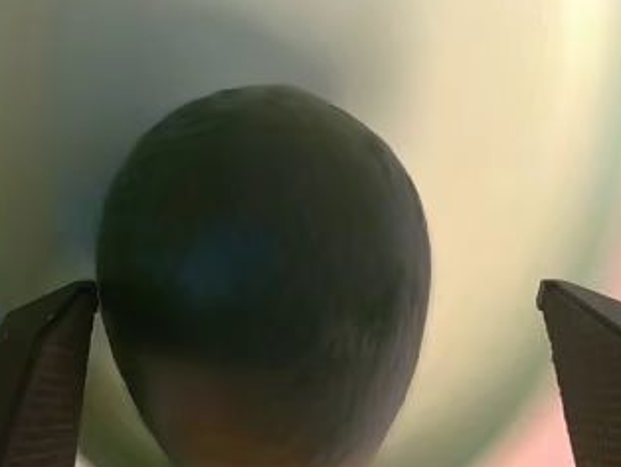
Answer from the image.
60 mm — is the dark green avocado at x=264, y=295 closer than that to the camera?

no

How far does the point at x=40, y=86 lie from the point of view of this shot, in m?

Approximately 0.13 m.

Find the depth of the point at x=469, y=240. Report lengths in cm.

It's roughly 20 cm from the lens.

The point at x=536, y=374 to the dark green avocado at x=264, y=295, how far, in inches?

Best guess: 5 in.

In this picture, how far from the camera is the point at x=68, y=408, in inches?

The camera is 4 in from the point at x=68, y=408.

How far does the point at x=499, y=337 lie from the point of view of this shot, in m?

0.21 m or so.

